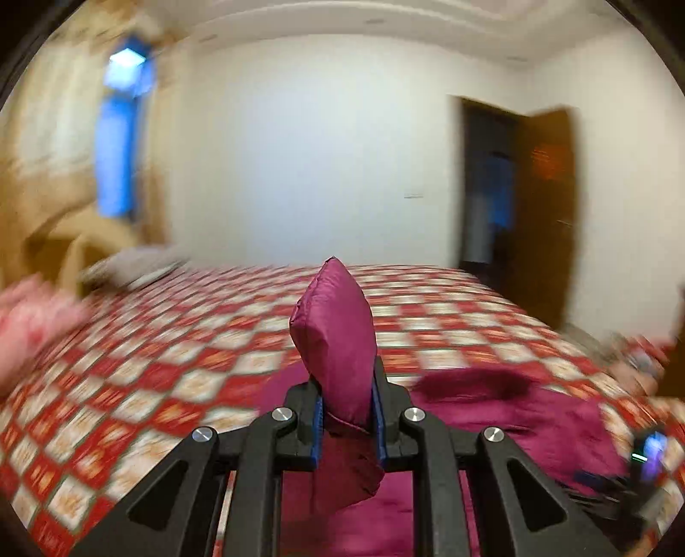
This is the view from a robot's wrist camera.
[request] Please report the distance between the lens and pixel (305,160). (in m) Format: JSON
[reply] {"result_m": 1.8}
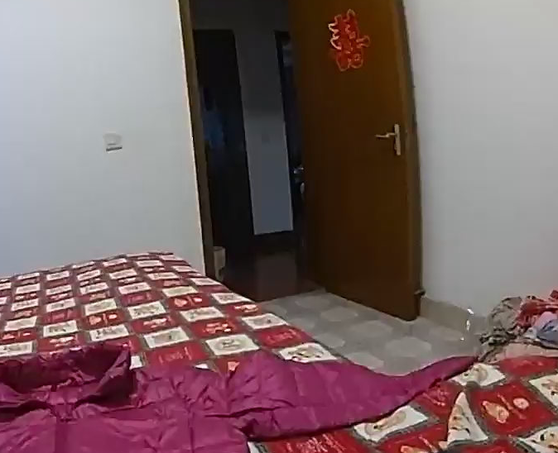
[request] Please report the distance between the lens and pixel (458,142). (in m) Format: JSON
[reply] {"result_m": 2.1}
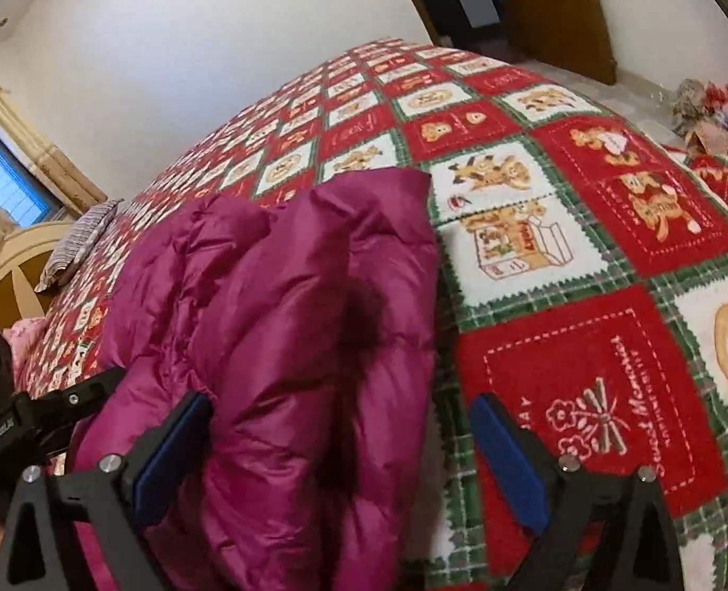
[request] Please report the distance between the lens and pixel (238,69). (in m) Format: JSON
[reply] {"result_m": 1.5}
